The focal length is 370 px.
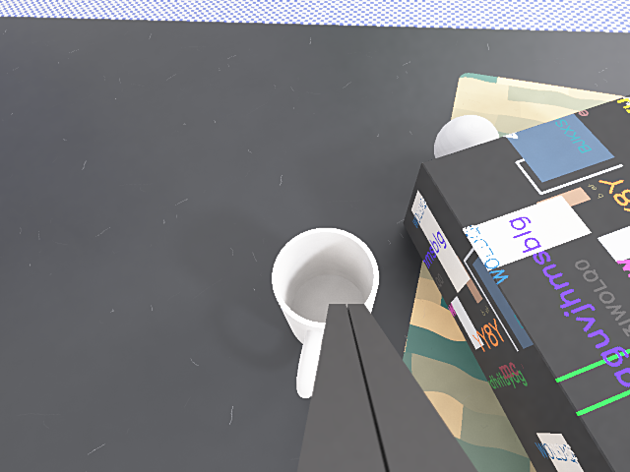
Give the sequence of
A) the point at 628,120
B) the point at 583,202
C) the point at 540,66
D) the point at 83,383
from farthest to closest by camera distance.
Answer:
1. the point at 540,66
2. the point at 83,383
3. the point at 628,120
4. the point at 583,202

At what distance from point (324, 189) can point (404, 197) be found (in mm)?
76

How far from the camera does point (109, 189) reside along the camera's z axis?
0.38 metres

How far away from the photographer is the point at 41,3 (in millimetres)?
2047

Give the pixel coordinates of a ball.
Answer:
(464, 135)

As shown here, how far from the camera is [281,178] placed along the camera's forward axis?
1.208 feet

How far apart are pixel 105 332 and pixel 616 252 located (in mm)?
368

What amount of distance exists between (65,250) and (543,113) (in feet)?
1.61

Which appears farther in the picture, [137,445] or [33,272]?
[33,272]

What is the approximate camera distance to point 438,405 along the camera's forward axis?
0.876 ft

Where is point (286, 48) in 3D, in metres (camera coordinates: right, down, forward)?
(-0.034, -0.230, 0.458)

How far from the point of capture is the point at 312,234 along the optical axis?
0.25 meters

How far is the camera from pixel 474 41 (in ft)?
1.45

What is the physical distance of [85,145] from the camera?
0.40 m

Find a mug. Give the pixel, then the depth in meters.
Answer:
(319,283), 0.311 meters

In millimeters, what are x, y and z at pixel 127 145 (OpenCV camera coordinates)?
(-201, -98, 401)

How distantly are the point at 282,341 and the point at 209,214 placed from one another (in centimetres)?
14.0

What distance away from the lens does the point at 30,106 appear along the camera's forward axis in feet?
1.44

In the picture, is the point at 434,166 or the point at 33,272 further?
the point at 33,272
